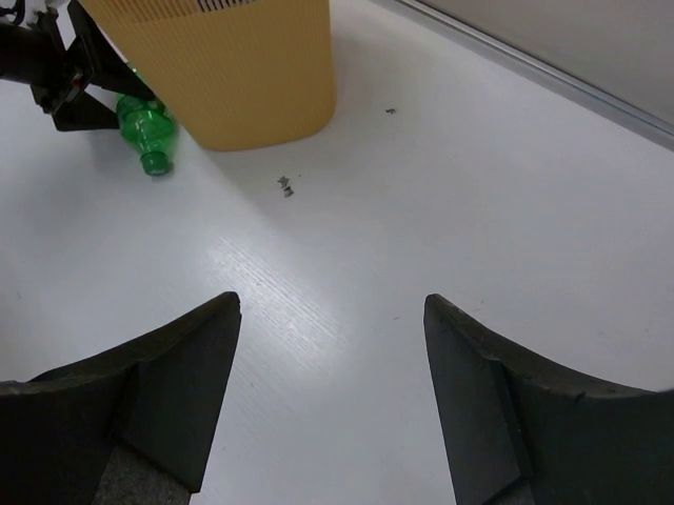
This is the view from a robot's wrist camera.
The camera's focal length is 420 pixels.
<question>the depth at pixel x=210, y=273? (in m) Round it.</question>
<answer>0.47 metres</answer>
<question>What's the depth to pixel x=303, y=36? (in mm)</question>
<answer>398 millimetres</answer>
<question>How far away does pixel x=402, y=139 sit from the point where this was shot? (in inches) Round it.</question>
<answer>20 inches</answer>
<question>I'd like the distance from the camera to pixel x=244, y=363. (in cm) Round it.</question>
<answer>42 centimetres</answer>
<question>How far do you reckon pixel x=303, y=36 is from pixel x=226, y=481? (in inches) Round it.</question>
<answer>17 inches</answer>
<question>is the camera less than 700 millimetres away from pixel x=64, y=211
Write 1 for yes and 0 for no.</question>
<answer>1</answer>
